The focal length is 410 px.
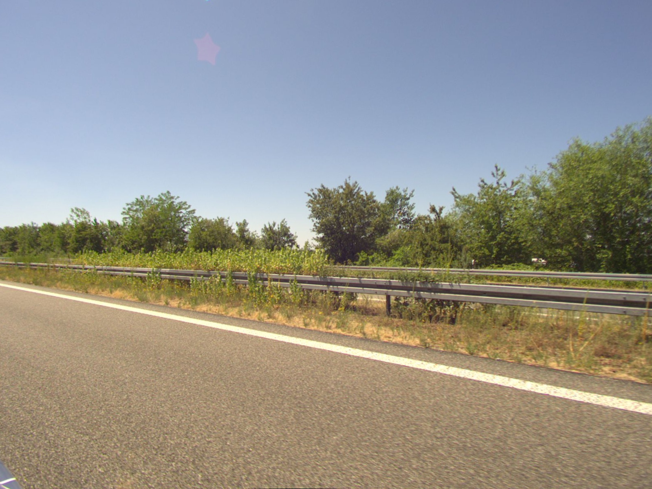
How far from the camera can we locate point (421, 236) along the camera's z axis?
31.3 metres

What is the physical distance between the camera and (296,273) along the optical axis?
33.0ft

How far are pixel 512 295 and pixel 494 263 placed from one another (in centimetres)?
2478

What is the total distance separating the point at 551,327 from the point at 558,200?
2402 centimetres

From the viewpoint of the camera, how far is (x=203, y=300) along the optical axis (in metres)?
10.5

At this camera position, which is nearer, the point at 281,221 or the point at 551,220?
the point at 551,220

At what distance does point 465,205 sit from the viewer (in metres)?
31.8

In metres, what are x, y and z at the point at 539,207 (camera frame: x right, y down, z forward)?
(13.41, -2.30, 26.78)

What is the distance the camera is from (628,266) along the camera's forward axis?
923 inches

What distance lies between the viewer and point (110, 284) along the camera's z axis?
13.6 m

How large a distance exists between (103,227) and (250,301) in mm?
67017

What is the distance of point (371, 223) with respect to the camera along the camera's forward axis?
116ft

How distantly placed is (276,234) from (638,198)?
30.5 meters

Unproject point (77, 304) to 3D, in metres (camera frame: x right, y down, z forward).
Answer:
(-6.78, 1.58, 10.63)

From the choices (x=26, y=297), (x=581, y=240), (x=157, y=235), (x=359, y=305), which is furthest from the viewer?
(x=157, y=235)

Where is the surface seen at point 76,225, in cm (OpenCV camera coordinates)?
(-4466, -327, 6972)

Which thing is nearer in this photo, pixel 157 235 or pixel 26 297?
pixel 26 297

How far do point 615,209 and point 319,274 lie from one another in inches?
803

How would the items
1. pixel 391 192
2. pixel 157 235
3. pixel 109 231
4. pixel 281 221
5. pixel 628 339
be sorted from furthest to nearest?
pixel 109 231 → pixel 157 235 → pixel 281 221 → pixel 391 192 → pixel 628 339

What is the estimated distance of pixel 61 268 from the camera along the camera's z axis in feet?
61.9

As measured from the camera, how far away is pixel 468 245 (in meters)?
30.6

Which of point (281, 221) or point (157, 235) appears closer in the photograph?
point (281, 221)

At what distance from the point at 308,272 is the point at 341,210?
84.6ft
